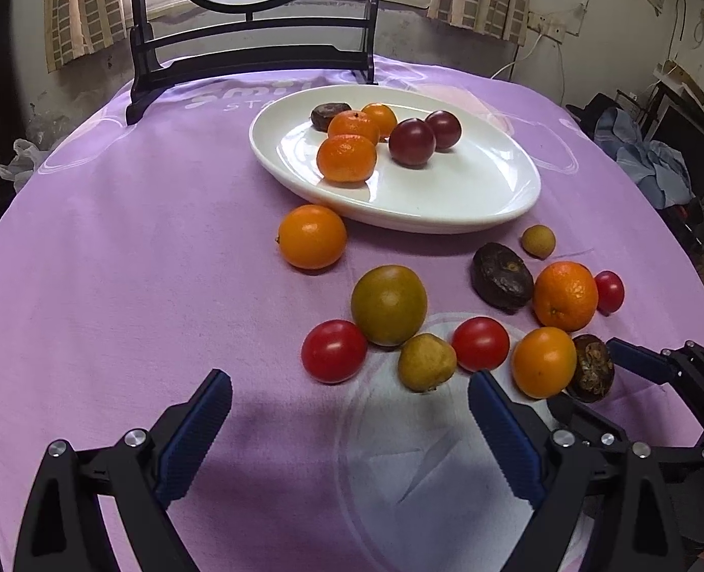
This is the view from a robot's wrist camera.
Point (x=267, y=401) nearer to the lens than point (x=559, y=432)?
No

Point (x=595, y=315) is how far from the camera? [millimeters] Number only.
185

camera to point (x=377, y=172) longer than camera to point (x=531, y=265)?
Yes

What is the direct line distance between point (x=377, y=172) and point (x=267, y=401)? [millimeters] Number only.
189

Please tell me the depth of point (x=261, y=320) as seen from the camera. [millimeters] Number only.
161

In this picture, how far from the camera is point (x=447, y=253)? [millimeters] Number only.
203

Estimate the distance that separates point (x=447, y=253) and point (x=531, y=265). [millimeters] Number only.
73

